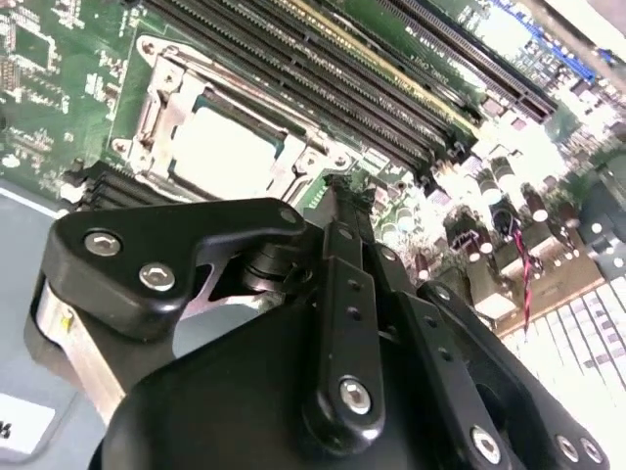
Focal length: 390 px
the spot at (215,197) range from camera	19.8 centimetres
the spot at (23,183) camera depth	21.8 centimetres
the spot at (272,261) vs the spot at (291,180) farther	the spot at (291,180)
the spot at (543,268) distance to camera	19.0 centimetres
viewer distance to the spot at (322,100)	16.1 centimetres
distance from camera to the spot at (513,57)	14.3 centimetres
